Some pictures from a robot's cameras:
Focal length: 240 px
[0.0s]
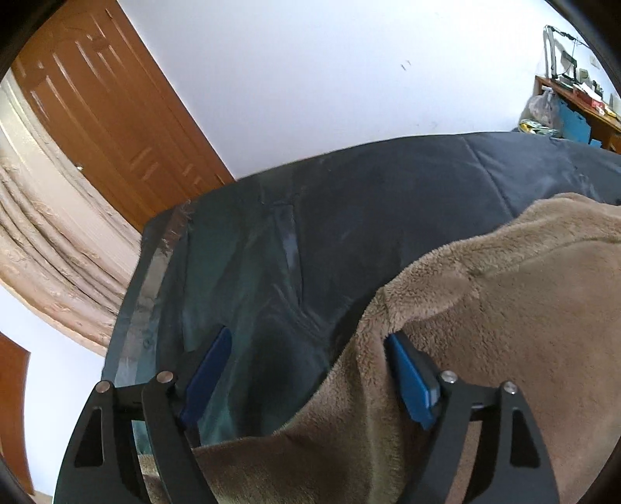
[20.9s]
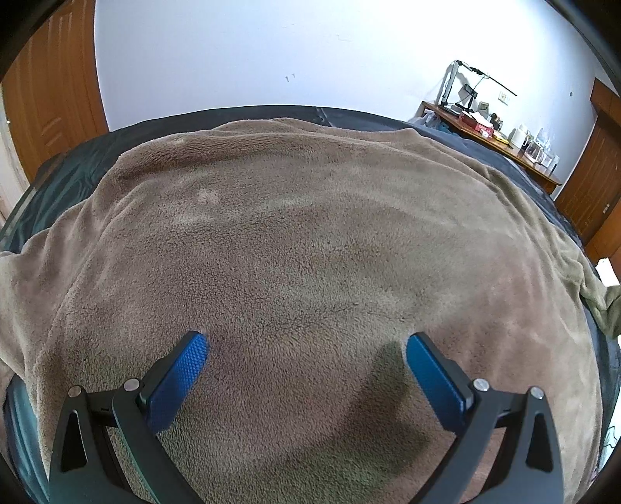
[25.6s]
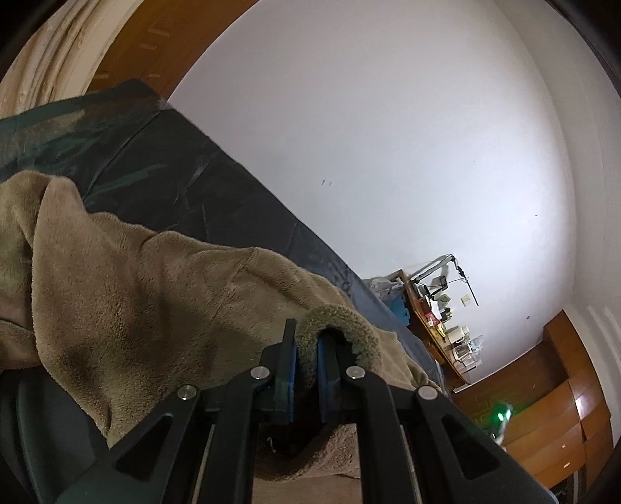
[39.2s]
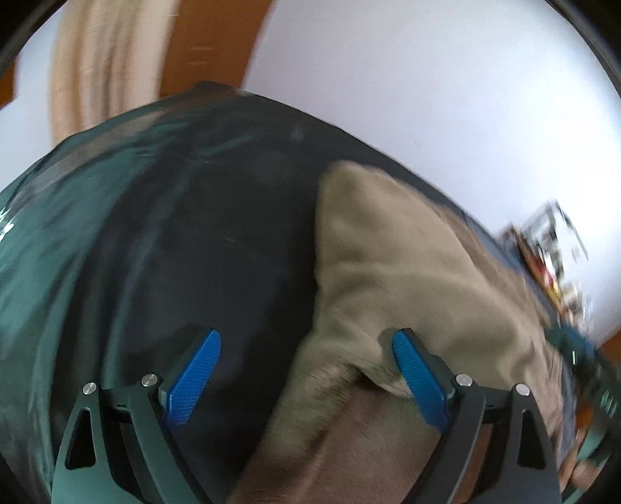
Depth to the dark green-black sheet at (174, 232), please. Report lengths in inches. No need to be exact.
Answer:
6
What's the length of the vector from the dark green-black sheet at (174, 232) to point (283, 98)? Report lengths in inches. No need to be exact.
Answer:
65
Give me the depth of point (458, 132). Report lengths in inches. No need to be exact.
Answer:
43
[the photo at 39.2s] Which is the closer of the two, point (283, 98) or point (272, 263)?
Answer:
point (272, 263)
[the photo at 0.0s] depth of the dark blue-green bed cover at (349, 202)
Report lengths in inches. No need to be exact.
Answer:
8
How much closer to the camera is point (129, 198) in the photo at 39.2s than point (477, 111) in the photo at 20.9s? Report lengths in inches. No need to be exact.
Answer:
41
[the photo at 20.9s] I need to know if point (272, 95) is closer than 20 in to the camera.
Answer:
no
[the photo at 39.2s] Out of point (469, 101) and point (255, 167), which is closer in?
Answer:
point (255, 167)
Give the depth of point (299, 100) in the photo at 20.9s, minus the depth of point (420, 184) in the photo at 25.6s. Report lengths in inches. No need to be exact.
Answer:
-7
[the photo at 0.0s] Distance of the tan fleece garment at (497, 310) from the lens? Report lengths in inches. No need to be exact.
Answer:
4
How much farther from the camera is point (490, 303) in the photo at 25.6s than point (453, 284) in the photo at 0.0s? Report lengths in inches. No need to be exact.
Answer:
70
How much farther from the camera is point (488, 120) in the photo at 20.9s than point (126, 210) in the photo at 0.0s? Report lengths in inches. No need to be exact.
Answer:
16
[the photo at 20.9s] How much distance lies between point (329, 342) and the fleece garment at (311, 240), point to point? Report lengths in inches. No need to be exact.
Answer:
3
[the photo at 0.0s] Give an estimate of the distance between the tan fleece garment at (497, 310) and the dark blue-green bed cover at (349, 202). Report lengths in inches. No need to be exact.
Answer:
5
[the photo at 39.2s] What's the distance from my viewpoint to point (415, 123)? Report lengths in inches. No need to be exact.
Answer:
47
